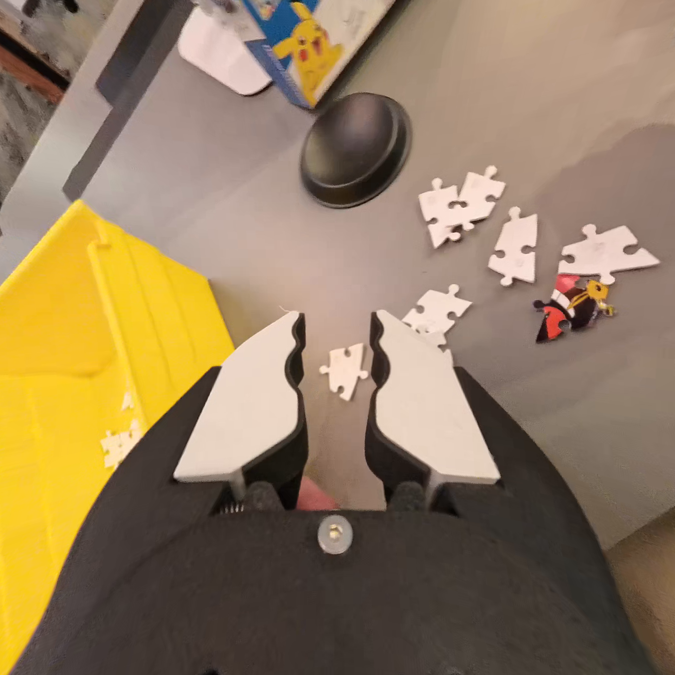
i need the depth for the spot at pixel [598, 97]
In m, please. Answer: 0.162
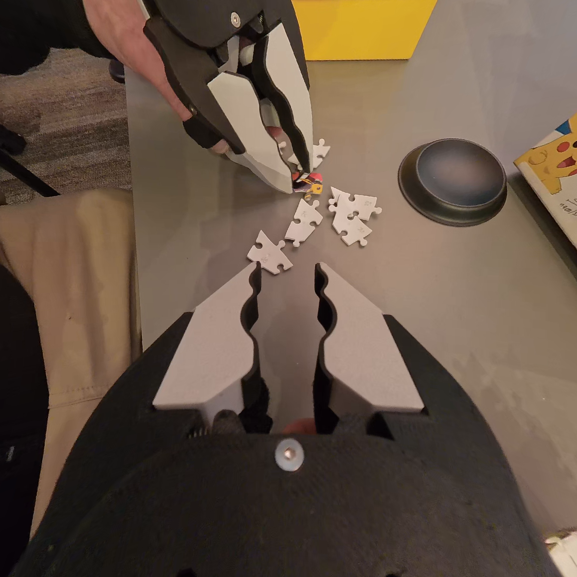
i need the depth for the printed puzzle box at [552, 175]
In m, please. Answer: 0.182
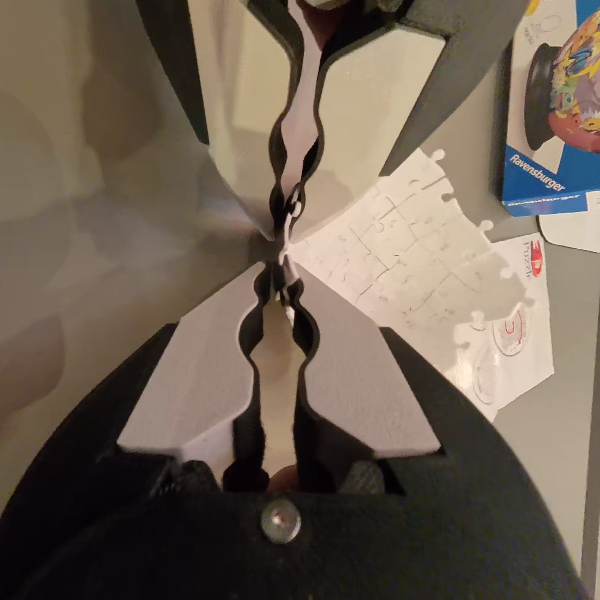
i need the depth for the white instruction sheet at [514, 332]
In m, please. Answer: 0.319
